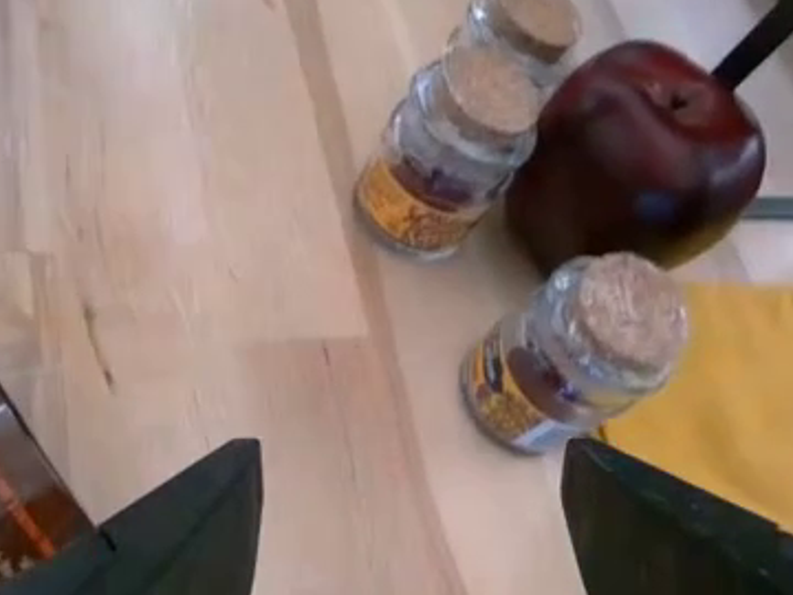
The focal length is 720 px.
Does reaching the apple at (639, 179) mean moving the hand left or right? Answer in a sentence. With the gripper as reference, the apple at (639, 179) sits to the right.
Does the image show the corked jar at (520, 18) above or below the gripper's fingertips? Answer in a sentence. In the image, the corked jar at (520, 18) is above the gripper's fingertips.
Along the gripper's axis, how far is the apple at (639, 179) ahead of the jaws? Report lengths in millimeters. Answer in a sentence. Along the tool axis, the apple at (639, 179) sits beyond the tool tip by 105 mm.
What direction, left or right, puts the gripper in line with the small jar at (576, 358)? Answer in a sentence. In the photo, the small jar at (576, 358) is found to the right of the gripper.
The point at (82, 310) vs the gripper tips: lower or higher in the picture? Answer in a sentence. In the picture, the point at (82, 310) appears higher than the gripper tips.
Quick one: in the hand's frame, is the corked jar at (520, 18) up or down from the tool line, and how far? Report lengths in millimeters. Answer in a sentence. The TCP, moving up or down in the tool frame to center on the corked jar at (520, 18), needs to go 75 mm up.
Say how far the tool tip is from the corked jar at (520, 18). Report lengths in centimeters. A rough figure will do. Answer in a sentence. The separation between the fingertips and the corked jar at (520, 18) measures 16 cm.
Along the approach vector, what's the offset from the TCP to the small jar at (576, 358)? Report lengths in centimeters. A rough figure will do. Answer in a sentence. Counting only the direction the gripper points, the small jar at (576, 358) is ahead of the jaw tips by 7 cm.
